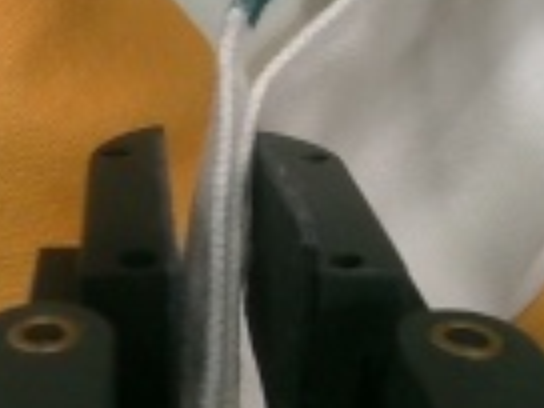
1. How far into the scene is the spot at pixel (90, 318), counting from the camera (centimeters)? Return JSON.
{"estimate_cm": 7.6}
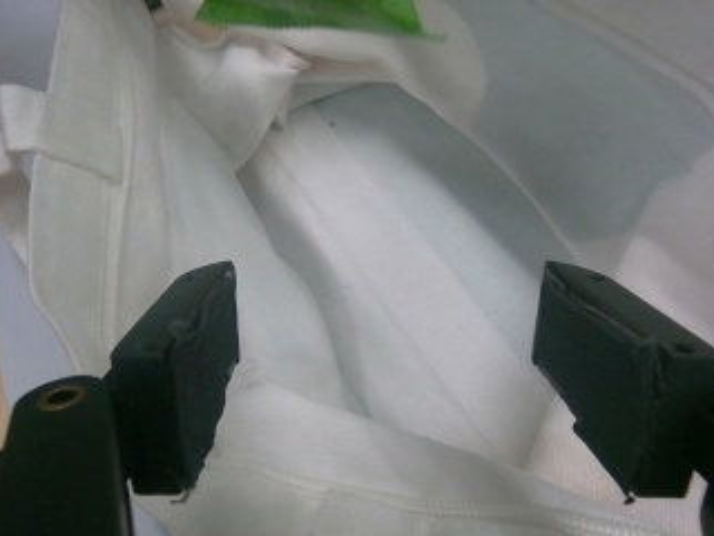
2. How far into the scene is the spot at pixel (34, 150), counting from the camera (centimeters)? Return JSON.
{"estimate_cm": 15.5}
